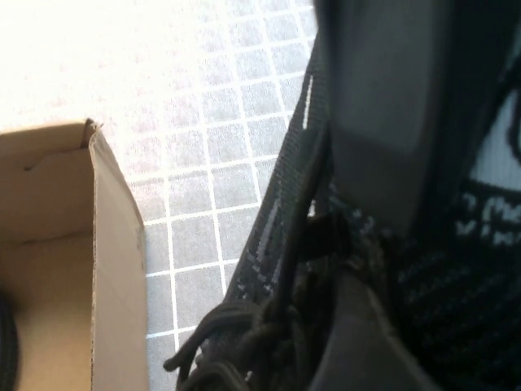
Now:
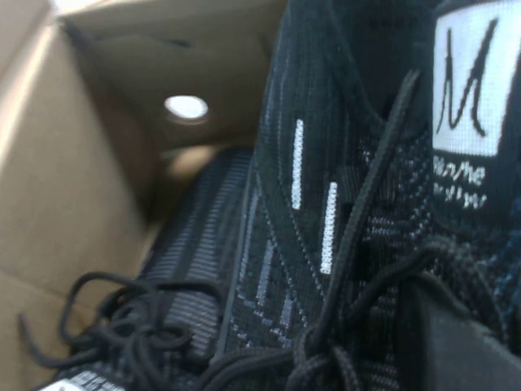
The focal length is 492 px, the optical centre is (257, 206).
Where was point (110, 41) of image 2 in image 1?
out of view
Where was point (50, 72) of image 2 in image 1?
out of view
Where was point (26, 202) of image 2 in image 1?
out of view
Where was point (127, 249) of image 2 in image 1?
out of view
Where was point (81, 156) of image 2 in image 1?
out of view
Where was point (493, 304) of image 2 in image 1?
on the gripper
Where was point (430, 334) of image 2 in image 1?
on the gripper
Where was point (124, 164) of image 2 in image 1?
out of view
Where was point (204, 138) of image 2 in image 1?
out of view
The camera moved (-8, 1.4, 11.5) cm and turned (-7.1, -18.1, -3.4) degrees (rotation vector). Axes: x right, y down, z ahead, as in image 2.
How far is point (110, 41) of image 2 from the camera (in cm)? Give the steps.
Same point in image 1: out of view, so can't triangulate
Depth ~ 25.7 cm
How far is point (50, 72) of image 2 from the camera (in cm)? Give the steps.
Same point in image 1: out of view, so can't triangulate
Depth ~ 25.5 cm
